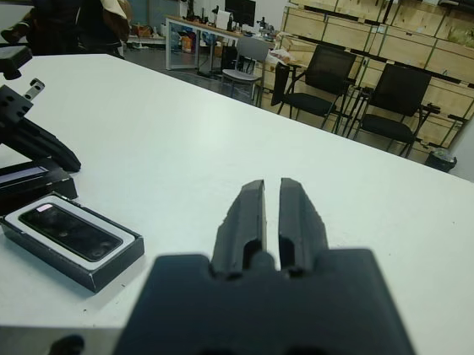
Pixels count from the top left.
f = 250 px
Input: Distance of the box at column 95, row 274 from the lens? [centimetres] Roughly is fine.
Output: 18 cm
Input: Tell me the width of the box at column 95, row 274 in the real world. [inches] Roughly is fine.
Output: 2 in
